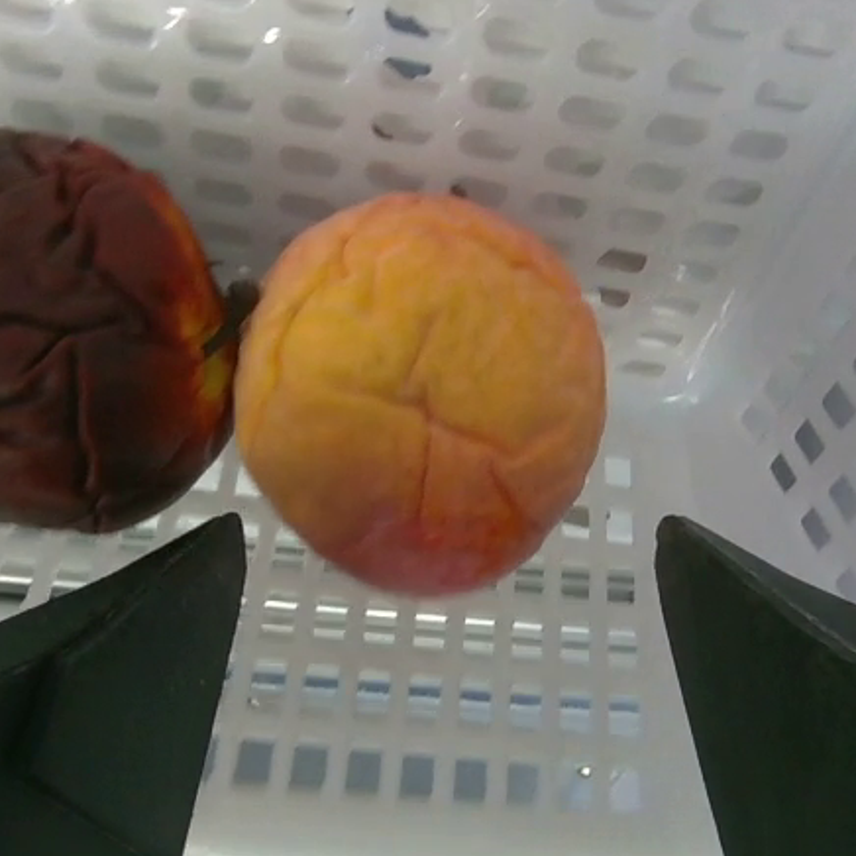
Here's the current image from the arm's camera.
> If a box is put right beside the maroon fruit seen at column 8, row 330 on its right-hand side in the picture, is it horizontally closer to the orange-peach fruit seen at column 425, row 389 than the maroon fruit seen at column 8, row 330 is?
Yes
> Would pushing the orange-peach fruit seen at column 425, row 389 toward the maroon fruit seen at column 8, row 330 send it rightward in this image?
No
